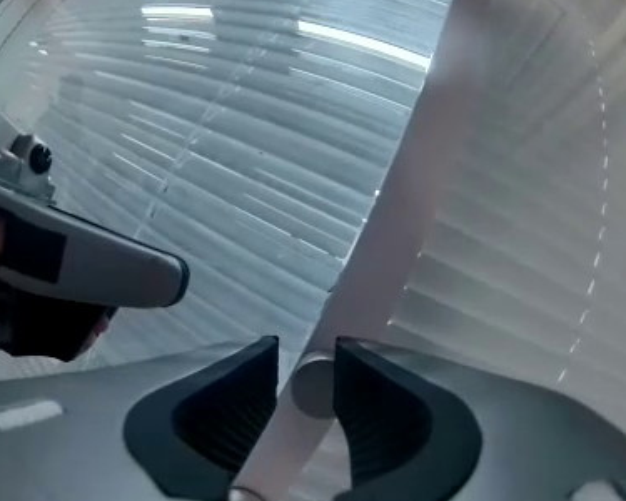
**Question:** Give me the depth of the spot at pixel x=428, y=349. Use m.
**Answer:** 0.16

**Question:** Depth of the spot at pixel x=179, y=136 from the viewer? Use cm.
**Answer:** 20

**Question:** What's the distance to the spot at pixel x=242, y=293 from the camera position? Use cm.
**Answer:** 18

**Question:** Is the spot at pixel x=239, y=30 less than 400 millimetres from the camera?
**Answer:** Yes

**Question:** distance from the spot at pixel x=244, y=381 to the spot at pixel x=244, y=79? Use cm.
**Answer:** 24

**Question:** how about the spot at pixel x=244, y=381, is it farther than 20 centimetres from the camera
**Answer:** No

